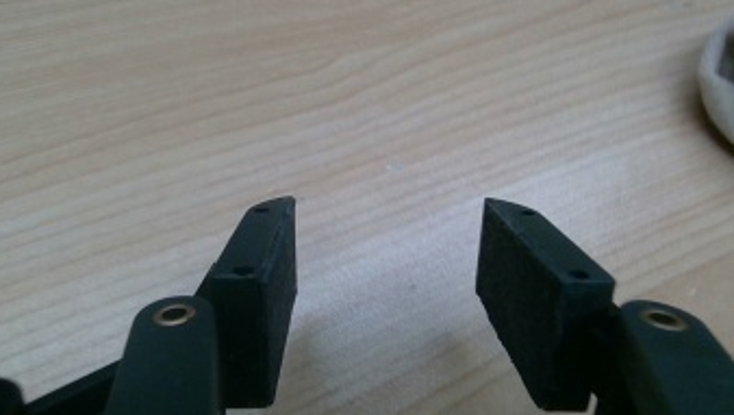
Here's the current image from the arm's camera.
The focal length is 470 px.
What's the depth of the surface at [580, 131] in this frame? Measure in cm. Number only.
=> 16.2
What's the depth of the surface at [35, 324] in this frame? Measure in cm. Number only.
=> 11.3
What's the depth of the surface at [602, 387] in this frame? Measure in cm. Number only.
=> 7.1
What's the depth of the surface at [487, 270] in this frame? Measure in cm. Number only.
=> 9.9
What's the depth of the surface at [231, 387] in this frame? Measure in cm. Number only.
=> 7.6
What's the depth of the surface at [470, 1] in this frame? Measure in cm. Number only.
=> 20.4
